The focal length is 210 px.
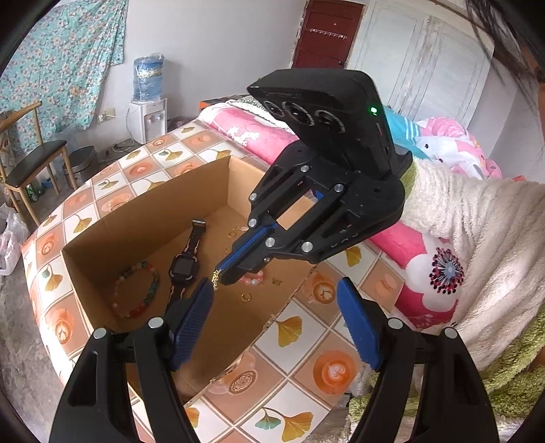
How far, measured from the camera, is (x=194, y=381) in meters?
0.189

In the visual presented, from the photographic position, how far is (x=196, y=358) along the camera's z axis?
211mm

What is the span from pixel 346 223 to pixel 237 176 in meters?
0.257

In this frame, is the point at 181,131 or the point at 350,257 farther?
the point at 181,131

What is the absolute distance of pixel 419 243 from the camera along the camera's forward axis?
41.2 centimetres

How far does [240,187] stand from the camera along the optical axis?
0.352 meters

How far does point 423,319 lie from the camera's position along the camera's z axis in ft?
1.332

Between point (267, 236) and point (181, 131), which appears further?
point (181, 131)

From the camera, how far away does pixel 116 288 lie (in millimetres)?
236

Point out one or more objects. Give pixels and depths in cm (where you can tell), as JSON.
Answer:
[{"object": "gold ring", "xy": [245, 297]}, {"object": "open cardboard box", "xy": [112, 232], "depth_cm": 21.1}, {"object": "water dispenser", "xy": [149, 109]}, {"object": "pink bead bracelet", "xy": [252, 279]}, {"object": "chair", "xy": [31, 164]}, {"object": "dark smartwatch", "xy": [184, 268], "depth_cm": 27.9}]

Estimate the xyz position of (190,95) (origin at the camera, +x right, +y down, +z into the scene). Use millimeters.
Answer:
(-815, -1326, 1654)

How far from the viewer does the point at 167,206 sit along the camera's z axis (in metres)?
0.277

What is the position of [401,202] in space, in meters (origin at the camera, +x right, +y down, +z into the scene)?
(0.072, -0.015, 0.100)

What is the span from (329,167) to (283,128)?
0.615 m

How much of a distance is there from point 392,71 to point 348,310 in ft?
9.496

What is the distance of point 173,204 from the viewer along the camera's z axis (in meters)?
0.285

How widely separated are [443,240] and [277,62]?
2931mm

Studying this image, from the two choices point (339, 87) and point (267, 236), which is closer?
point (339, 87)
